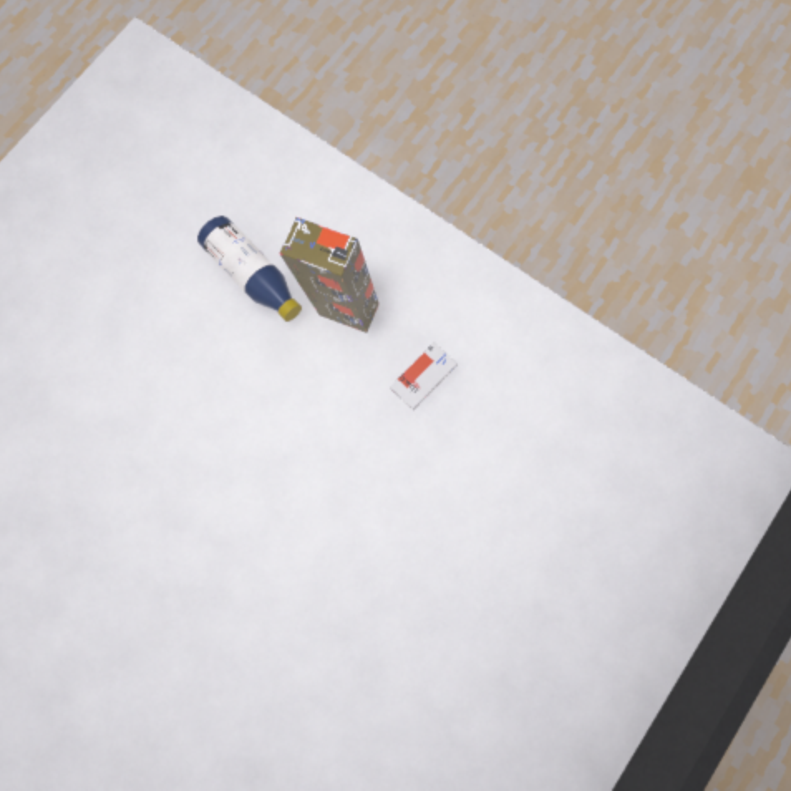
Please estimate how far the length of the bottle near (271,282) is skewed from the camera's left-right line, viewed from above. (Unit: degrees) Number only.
47
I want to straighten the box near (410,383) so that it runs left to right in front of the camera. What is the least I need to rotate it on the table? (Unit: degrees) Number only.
46
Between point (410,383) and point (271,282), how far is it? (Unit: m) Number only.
0.226
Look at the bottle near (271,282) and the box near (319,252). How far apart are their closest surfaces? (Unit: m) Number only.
0.019
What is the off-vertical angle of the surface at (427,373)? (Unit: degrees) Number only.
90
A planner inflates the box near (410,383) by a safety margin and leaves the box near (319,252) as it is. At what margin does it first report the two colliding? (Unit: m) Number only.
0.078
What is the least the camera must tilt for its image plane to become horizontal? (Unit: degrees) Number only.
12
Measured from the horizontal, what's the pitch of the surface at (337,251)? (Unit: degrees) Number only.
0
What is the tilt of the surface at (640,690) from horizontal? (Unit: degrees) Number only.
0
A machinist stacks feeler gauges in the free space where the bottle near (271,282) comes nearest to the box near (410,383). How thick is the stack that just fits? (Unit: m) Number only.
0.161
